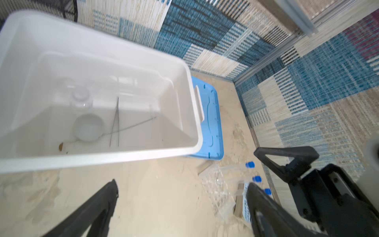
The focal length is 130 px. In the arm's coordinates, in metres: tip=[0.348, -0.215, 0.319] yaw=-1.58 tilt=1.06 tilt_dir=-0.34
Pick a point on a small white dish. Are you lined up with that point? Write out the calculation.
Small white dish: pixel (87, 127)
Spot straight below the gripper: (117, 192)
Offset right in the picture ≈ -0.097 m
Offset up in the picture ≈ 0.131 m
Picture right, in the arm's axes = (cos(yaw), sin(yaw)) = (cos(-1.58), sin(-1.58)) = (-0.009, -1.000)
Picture up, in the arm's axes = (-sin(yaw), cos(yaw)) = (1.000, -0.009)
Move = offset right · picture right + offset up · picture up = -0.097 · (-0.009, -1.000) + 0.131 · (1.000, -0.009) = (0.132, 0.096) m
New position = tip + move = (0.348, -0.215) + (0.132, 0.096) = (0.480, -0.119) m
Length of the move = √(0.132² + 0.096²) = 0.163 m
Lined up (within 0.02 m)? 0.163 ≥ 0.02, so no
